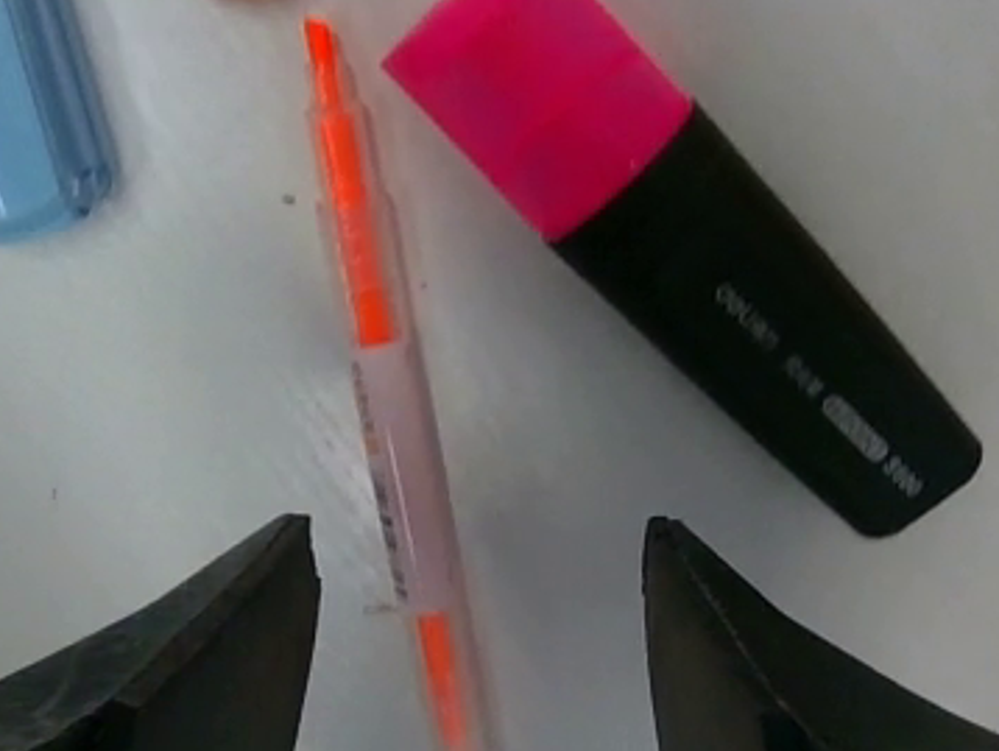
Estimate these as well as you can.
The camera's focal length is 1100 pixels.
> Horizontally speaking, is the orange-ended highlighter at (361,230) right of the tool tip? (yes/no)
no
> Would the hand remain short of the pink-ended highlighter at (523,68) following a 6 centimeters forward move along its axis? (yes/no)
no
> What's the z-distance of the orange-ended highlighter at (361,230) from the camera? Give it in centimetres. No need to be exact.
16 centimeters
